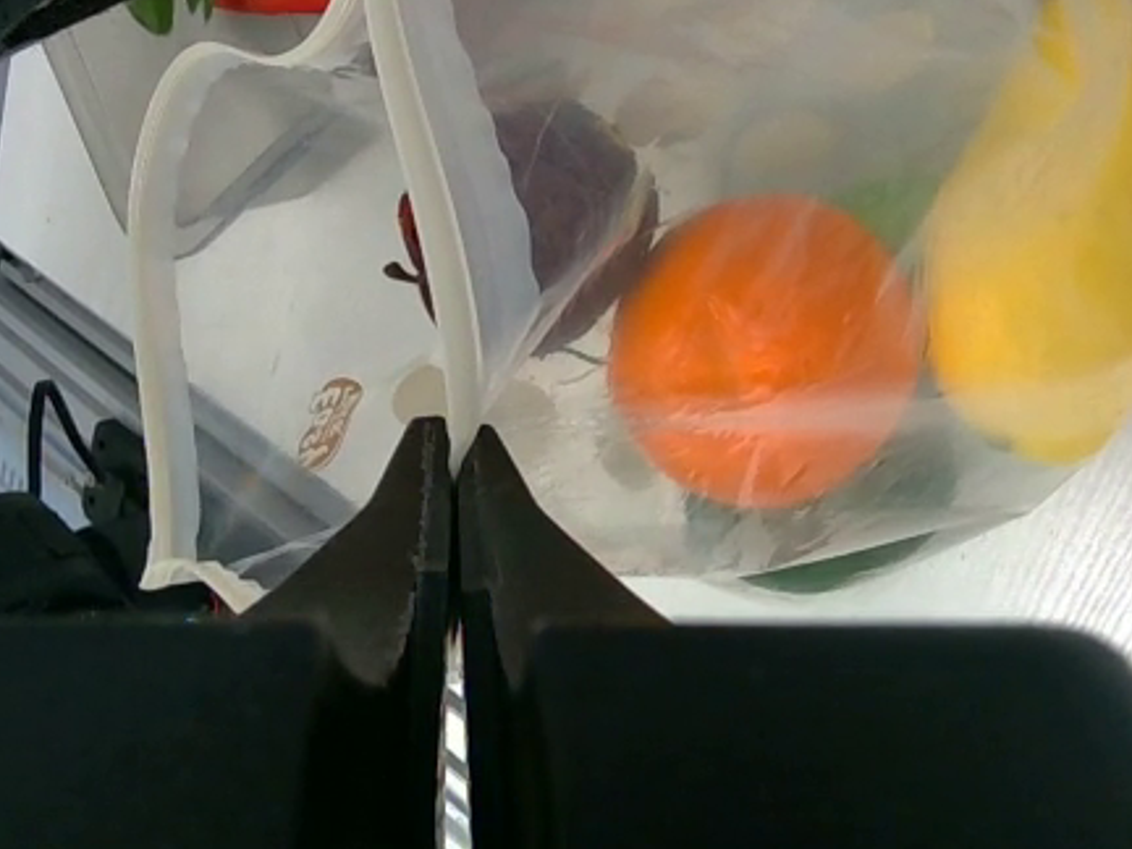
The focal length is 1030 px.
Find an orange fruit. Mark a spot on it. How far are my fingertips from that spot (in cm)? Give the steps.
Where the fingertips would meet: at (454, 444), depth: about 14.9 cm
Orange fruit: at (766, 331), depth: about 26.3 cm
Forward = object depth - fingertip depth = 26.3 - 14.9 = 11.4 cm
Right of the fingertips: about 7.9 cm
Down from the fingertips: about -1.4 cm
Straight-line distance = sqrt(forward^2 + right^2 + down^2) = sqrt(11.4^2 + 7.9^2 + (-1.4)^2) = 13.9 cm
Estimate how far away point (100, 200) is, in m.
0.61
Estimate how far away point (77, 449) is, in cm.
62.5
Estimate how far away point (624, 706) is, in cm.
3.3
